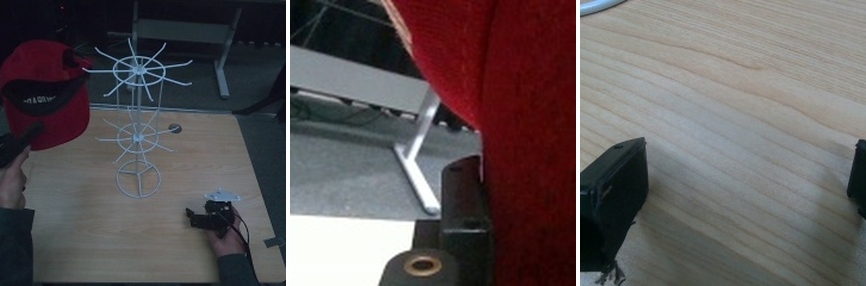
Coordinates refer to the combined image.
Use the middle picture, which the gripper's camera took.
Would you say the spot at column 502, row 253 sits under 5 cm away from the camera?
no
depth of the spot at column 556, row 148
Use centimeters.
~6.0 cm
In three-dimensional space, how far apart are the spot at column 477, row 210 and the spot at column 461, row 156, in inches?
~85.7 in
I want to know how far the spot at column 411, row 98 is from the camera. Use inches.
~71.9 in
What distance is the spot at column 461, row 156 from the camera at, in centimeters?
~226.2 cm
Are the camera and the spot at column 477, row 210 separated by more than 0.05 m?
yes
